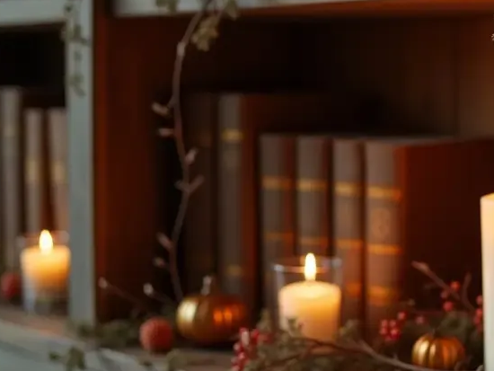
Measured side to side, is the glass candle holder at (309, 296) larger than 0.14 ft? yes
